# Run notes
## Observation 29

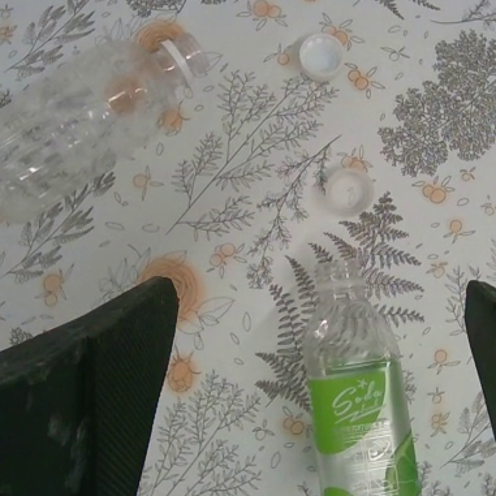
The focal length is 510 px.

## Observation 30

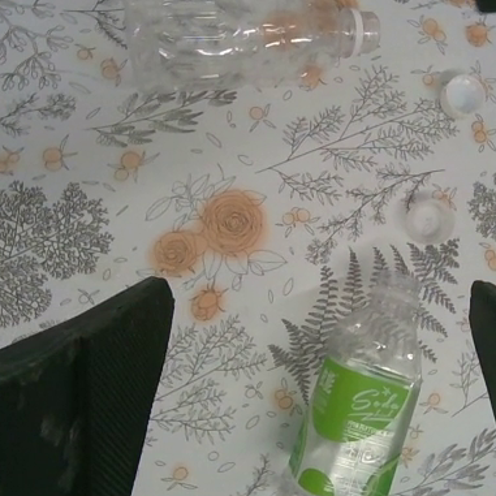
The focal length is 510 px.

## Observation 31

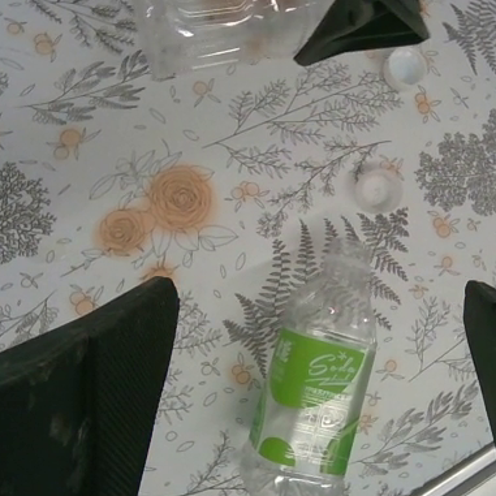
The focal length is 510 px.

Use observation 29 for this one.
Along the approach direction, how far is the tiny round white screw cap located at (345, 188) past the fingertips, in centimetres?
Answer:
16.7 centimetres
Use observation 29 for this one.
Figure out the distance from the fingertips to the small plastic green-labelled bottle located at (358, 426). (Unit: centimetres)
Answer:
16.0 centimetres
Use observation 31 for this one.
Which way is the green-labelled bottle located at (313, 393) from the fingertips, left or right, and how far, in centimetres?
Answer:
0.2 centimetres to the left
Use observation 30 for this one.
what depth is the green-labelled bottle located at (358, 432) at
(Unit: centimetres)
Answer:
28.9 centimetres
